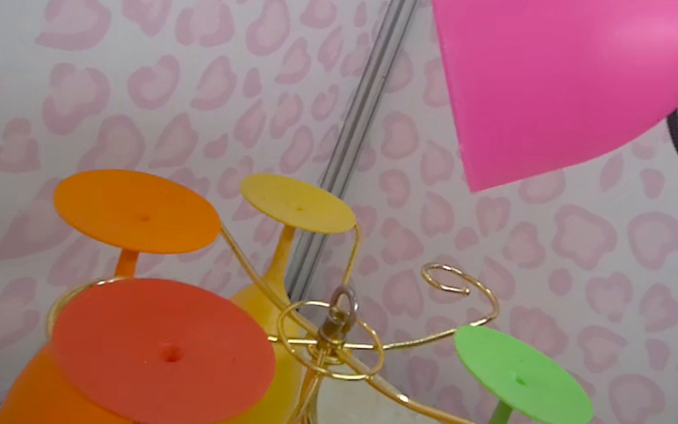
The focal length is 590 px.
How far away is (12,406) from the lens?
317 millimetres

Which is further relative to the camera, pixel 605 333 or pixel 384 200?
pixel 384 200

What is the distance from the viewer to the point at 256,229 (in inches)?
34.88

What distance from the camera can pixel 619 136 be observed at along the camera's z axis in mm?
200

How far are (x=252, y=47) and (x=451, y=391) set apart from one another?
561 mm

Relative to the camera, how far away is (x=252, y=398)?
21.7 centimetres

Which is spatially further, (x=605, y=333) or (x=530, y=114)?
(x=605, y=333)

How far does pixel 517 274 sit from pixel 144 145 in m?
0.527

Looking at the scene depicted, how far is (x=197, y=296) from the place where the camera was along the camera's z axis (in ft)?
0.841

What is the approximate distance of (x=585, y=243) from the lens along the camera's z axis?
793 millimetres

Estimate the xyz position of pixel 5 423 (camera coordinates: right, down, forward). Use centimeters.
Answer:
(-15.6, 9.2, 31.9)

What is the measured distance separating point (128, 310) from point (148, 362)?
2.7cm

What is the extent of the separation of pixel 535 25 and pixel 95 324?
0.179 metres

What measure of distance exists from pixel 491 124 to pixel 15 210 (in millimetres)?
503

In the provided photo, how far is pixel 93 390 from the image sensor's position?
197 millimetres

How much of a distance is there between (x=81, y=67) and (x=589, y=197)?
63.0 cm

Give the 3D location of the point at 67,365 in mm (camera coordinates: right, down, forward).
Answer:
(-82, 43, 202)

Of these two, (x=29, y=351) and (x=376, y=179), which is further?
(x=376, y=179)

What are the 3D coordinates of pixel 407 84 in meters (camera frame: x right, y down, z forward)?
(0.111, -0.188, 0.906)

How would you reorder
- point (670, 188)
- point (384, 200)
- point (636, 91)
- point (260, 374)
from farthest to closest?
point (384, 200), point (670, 188), point (260, 374), point (636, 91)

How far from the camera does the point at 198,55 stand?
25.53 inches

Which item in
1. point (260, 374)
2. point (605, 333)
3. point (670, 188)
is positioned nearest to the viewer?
point (260, 374)

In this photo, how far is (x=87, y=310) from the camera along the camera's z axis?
22.7 cm
